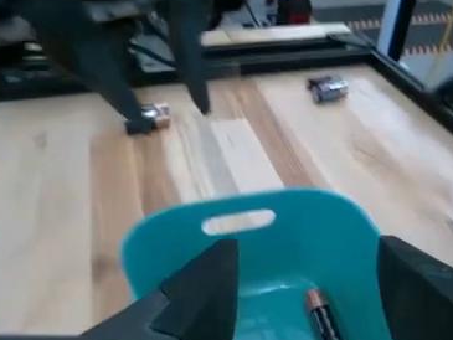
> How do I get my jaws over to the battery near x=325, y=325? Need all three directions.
It needs 0.028 m to the right, 0.120 m down and 0.116 m forward.
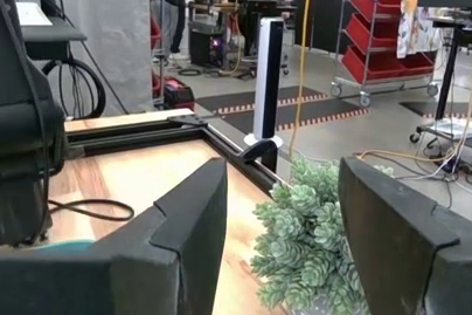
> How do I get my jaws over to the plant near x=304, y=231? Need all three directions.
It needs 0.031 m to the right, 0.121 m down and 0.127 m forward.
